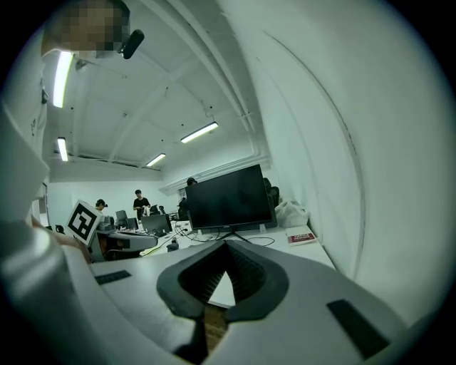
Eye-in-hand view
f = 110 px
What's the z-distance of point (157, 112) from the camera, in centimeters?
189.7 centimeters
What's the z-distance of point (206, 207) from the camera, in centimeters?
72.9 centimeters
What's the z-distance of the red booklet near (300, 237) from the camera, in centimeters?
44.7 centimeters
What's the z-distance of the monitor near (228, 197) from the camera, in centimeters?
67.6 centimeters
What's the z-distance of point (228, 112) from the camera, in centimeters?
242.7 centimeters
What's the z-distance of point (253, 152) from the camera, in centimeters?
287.4 centimeters
